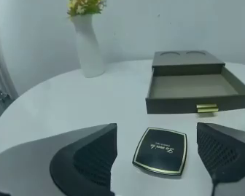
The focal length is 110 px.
measured depth of the spot at pixel [136, 150] (millimeters):
151
depth at the grey box at [174, 104] (millimeters):
187
the spot at pixel [220, 55] depth estimate (millimeters):
356
more remote of the spot at pixel [70, 26] and the white vase at [88, 55]:
spot at pixel [70, 26]
the spot at pixel [144, 53] depth (millimeters):
521
farther from camera (the spot at pixel [105, 37] vs the spot at pixel [176, 13]):
spot at pixel [105, 37]
estimated 3D distance, the spot at pixel [70, 26] to the white vase at [88, 55] (millimeters):
414
sensor-to-spot at pixel [181, 41] distance (millimeters):
408
